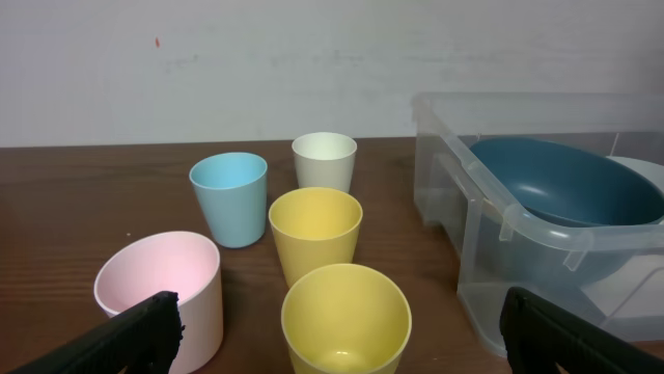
To place the pink cup at (169, 261) at the yellow cup at (314, 214), the robot would have to move it horizontally to the right in the image.
The answer for where the light blue cup at (226, 176) is vertically in the image relative to the pink cup at (169, 261) is up.
For it to be horizontally centred in the picture, the light blue cup at (226, 176) would have to travel to the right.
